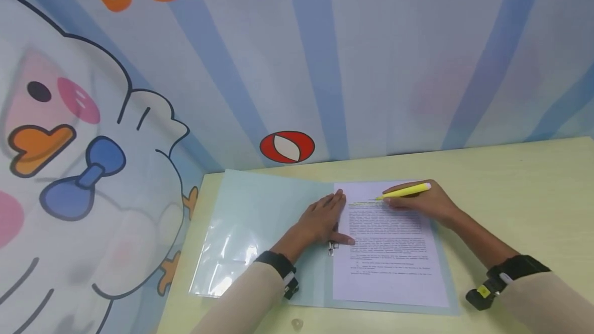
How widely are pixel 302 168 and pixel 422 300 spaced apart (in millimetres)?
416

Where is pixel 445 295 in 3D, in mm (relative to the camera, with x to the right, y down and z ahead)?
(273, 260, 476)

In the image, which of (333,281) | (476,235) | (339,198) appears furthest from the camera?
(339,198)

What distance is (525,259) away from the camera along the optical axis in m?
0.374

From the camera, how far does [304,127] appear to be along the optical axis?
0.607 m

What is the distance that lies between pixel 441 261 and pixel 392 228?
11.2 centimetres

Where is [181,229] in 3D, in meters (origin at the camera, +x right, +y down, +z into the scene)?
(-0.286, 0.172, 0.645)

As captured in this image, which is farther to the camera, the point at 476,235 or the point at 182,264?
the point at 182,264

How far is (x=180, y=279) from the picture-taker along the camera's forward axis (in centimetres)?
60.1

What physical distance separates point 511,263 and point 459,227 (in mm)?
87

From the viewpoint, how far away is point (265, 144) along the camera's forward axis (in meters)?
0.660

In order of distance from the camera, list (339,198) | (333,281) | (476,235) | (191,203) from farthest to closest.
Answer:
(191,203) → (339,198) → (333,281) → (476,235)

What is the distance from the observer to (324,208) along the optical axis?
22.99 inches

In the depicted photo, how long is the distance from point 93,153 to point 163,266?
312 mm

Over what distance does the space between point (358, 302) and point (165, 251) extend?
42.4 centimetres

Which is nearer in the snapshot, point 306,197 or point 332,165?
point 306,197

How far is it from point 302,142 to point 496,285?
47.5 cm

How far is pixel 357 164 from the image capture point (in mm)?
705

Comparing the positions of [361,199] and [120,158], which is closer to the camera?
[120,158]

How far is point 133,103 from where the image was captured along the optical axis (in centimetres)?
54.1

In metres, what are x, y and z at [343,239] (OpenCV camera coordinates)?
(0.101, 0.173, 0.563)

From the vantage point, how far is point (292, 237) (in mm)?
487

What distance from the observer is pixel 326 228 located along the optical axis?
52.8cm
